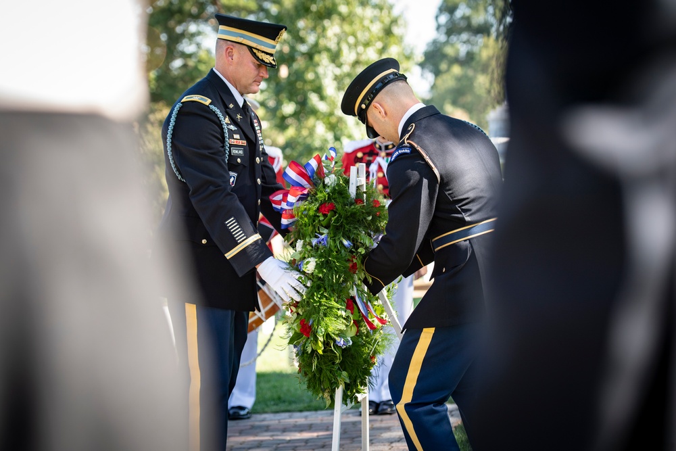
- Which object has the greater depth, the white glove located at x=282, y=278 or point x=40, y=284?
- The white glove located at x=282, y=278 is deeper.
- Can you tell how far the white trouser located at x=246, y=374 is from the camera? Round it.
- I'd estimate 4.7 m.
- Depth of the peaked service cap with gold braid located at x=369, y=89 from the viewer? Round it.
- It's 3.3 m away.
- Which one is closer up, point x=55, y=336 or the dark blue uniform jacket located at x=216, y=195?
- Point x=55, y=336 is closer to the camera.
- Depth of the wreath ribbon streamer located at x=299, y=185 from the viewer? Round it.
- Roughly 3.4 m from the viewpoint.
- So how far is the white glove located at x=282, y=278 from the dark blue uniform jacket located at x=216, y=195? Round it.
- roughly 0.3 m
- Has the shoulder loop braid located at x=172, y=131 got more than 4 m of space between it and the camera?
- No.
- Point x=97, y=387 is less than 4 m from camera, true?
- Yes.
